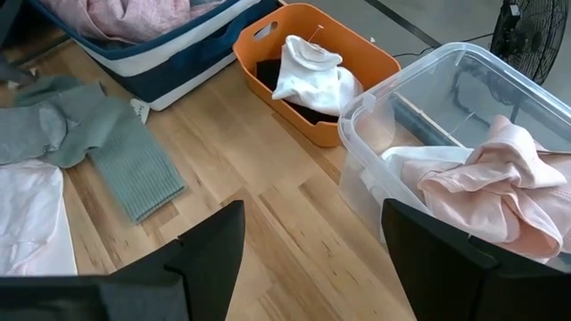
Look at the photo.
[INFO] the point at (75, 265)/the coral pink cloth @ (500, 193) farther from lens: The point at (75, 265).
[INFO] the point at (284, 105) distance to camera: 15 in.
[INFO] the point at (398, 163) camera distance: 14 in.
[INFO] the white cloth @ (311, 76) depth from viewpoint: 15 in.
[INFO] depth to the point at (345, 193): 14 in.
